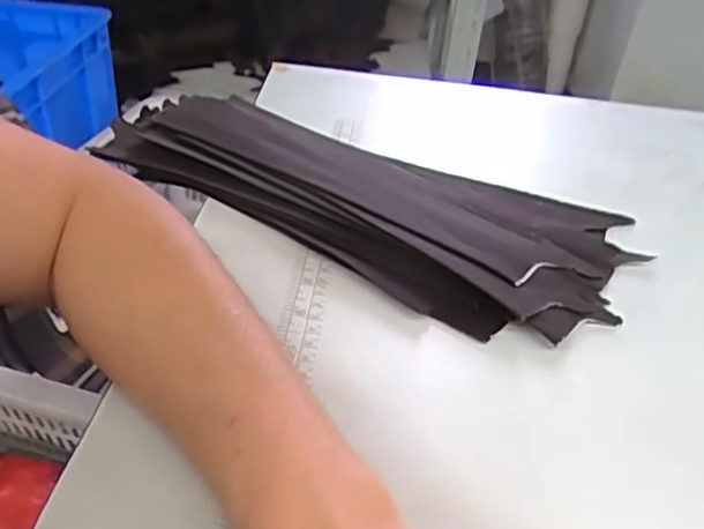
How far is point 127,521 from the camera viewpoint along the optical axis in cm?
25.0

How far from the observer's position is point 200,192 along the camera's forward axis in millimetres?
418

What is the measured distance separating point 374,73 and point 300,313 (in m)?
0.357

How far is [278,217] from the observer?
1.278 feet

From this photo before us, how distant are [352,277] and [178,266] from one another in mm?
114

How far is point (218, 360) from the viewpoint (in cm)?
25.0

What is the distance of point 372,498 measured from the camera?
225 mm

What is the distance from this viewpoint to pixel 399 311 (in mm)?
353

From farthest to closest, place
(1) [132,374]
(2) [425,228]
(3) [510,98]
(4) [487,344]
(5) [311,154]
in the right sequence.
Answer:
(3) [510,98] → (5) [311,154] → (2) [425,228] → (4) [487,344] → (1) [132,374]

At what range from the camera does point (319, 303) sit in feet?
1.150

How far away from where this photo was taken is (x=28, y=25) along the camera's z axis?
0.849 m

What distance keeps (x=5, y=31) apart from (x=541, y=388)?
0.836 m

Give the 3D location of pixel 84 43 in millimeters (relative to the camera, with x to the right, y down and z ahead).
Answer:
(-322, -266, 807)

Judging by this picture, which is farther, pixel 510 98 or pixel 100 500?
pixel 510 98

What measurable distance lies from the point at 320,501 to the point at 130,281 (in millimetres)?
123

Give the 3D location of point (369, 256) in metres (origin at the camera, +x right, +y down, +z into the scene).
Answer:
(0.010, -0.004, 0.371)

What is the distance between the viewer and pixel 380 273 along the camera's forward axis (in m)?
0.365

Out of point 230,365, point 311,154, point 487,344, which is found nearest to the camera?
point 230,365

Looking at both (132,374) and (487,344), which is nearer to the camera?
(132,374)

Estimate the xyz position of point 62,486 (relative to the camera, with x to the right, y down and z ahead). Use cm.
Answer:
(-11.3, 8.7, 26.1)

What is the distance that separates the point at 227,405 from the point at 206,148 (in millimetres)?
240

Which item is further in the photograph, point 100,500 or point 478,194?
point 478,194
